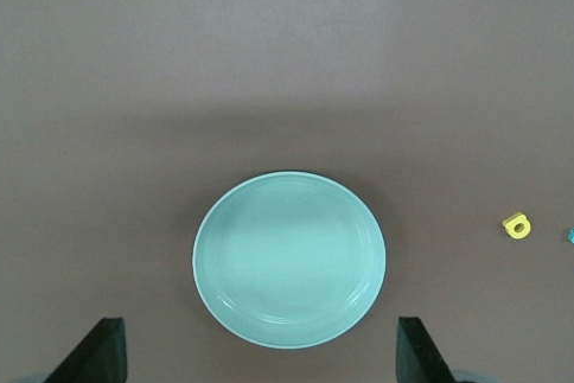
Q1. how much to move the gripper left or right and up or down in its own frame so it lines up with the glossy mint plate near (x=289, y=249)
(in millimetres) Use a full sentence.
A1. The sideways and vertical offset from the gripper's axis to the glossy mint plate near (x=289, y=249) is 8 millimeters right and 69 millimeters down.

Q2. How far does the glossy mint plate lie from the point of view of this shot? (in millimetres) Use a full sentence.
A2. Measured from the camera, the glossy mint plate is 490 millimeters away.

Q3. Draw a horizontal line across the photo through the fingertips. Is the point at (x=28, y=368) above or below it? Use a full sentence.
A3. In the photo, the point at (x=28, y=368) is below the fingertips.

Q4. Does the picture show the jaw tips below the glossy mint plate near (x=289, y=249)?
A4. Yes.

